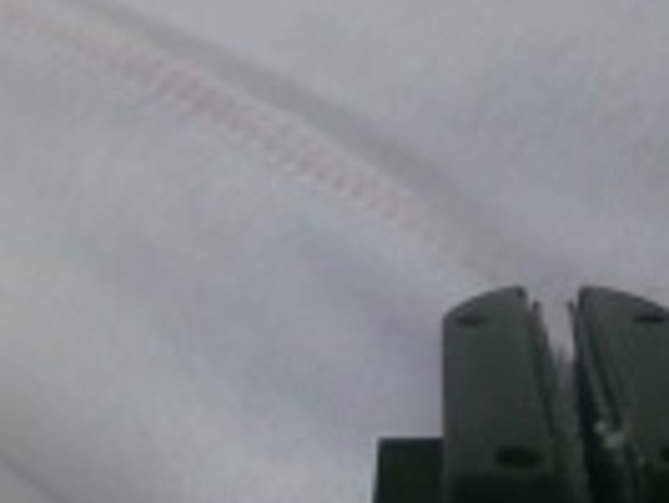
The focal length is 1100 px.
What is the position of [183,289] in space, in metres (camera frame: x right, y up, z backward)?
(-0.018, -0.005, -0.138)

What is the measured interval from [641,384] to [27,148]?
0.110 m

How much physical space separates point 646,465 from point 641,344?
18 millimetres

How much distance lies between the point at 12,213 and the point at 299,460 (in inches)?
2.52

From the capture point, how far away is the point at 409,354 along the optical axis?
0.391 ft

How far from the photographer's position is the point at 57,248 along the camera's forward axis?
15.1 cm

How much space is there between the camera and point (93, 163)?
0.157m

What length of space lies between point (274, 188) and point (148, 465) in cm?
3.7

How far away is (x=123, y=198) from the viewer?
15.1 centimetres

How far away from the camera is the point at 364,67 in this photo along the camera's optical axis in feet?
0.488

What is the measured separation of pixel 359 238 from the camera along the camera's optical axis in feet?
0.420

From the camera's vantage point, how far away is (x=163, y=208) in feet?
0.480

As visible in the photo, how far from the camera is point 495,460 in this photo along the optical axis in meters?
0.076

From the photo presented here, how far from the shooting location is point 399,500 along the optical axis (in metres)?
0.080

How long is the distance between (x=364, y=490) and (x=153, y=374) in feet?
0.109

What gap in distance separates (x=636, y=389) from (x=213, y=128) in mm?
82

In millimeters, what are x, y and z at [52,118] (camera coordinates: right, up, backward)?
(-40, 19, -167)

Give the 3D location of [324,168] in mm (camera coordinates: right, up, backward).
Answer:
(-1, 10, -136)
